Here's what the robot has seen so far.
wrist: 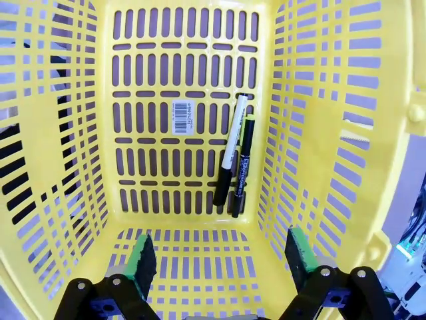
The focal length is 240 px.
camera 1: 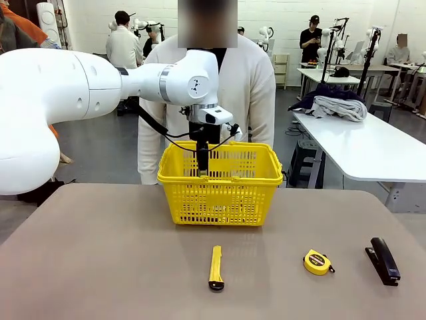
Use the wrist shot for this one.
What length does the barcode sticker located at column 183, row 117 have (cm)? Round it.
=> Around 4 cm long.
